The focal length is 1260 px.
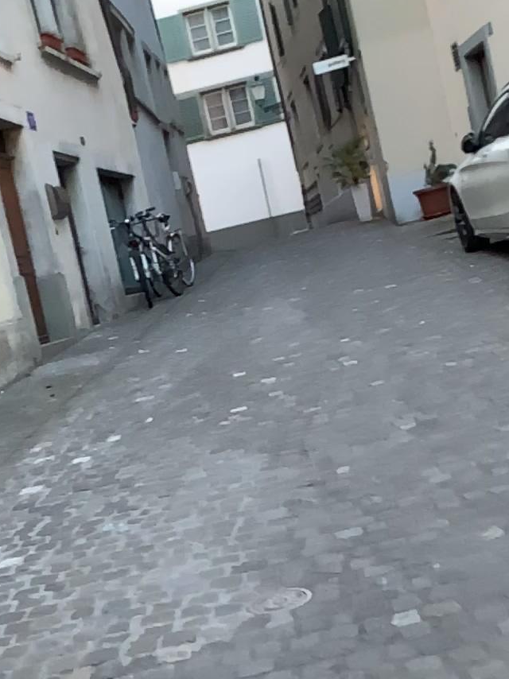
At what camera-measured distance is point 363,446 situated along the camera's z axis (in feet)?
16.3

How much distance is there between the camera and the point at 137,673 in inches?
129

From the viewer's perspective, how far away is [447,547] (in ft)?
12.1

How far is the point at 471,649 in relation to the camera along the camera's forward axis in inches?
118

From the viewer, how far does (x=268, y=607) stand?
3543mm

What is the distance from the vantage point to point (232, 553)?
4.07 m
